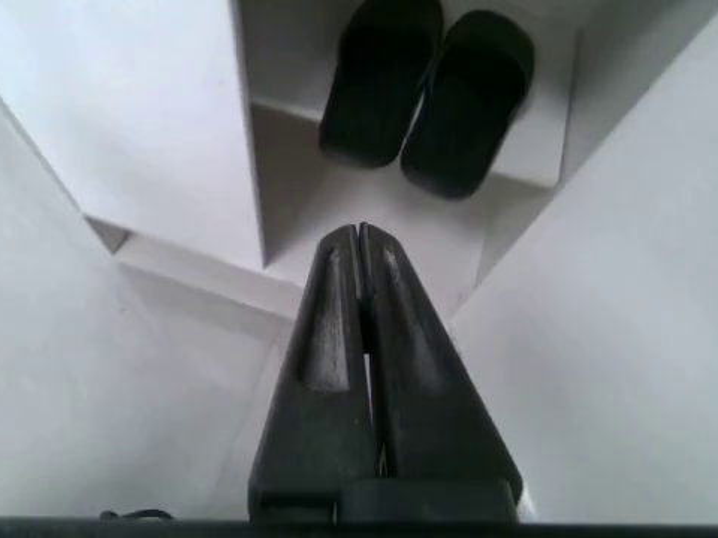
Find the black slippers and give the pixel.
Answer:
(430, 90)

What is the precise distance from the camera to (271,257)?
0.642 metres

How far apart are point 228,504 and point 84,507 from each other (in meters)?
0.185

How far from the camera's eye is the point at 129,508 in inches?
23.63

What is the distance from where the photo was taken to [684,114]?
0.300 m

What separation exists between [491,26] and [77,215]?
69.1 centimetres

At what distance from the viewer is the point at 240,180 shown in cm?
50.7

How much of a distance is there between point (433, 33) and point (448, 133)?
0.300ft

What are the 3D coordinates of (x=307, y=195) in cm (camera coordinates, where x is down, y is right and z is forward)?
(-10.3, -7.3, 67.4)

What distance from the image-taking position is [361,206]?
26.35 inches

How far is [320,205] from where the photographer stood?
0.669 m

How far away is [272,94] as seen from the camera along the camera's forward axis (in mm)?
443

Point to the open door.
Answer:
(657, 299)

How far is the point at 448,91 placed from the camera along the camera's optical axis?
0.401 metres

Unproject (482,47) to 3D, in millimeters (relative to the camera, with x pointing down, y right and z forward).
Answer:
(-174, 96, 390)
